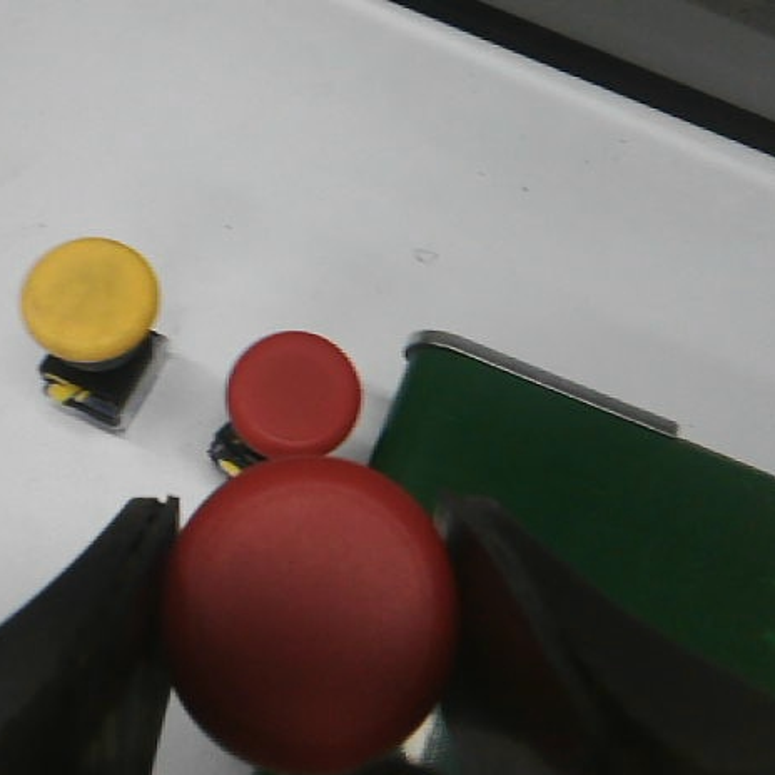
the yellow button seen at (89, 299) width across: 0.037 m
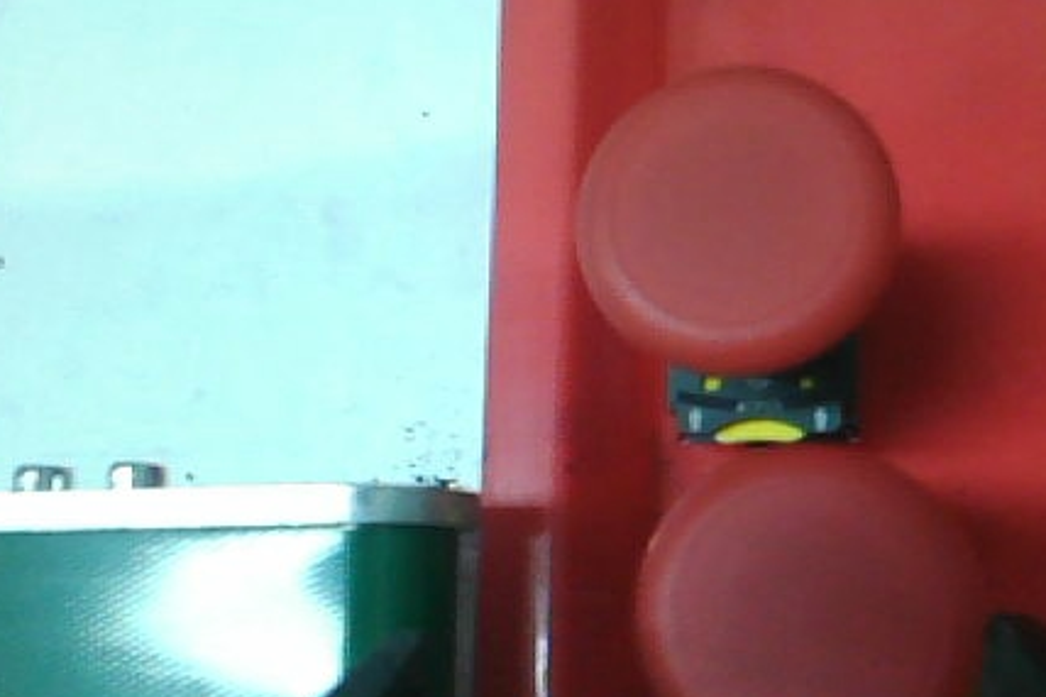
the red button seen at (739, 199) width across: 0.038 m
